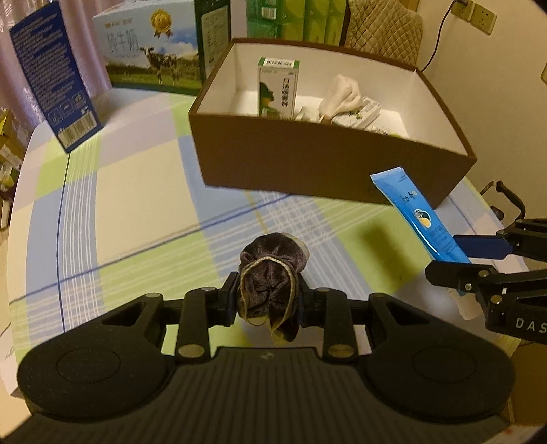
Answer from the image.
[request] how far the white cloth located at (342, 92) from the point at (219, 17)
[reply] About 10.5 in.
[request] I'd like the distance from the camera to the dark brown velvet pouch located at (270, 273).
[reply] Looks like 5.3 in.
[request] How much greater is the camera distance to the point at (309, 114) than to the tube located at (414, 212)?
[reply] Roughly 8.1 in farther from the camera.
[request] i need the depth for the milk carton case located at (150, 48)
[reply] It's about 14.5 in away.
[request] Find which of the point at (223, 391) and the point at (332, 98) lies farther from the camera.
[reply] The point at (332, 98) is deeper.
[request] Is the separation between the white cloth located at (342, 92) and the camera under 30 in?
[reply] Yes
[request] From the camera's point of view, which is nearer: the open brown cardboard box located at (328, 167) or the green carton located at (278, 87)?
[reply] Pretty sure it's the open brown cardboard box.
